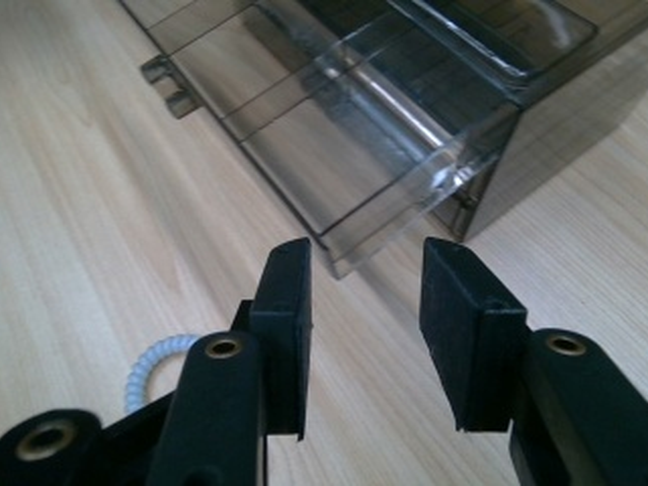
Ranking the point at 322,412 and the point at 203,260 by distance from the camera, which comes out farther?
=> The point at 203,260.
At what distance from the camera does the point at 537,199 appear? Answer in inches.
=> 9.7 inches.
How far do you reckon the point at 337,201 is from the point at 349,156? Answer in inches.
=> 1.3 inches.
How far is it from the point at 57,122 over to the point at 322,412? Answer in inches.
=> 10.3 inches.
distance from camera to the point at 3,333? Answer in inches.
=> 9.4 inches.
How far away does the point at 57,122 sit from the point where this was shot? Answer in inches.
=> 11.9 inches.
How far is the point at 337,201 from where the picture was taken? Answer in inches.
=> 10.1 inches.
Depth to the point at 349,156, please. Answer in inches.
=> 10.6 inches.
